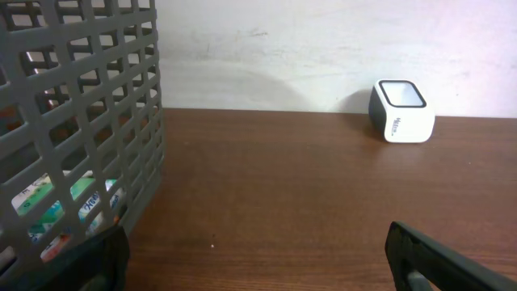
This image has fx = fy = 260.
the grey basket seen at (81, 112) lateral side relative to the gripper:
left
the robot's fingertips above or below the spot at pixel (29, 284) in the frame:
above
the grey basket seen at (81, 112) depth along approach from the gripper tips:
0.098 metres
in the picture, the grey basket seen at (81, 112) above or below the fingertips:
above
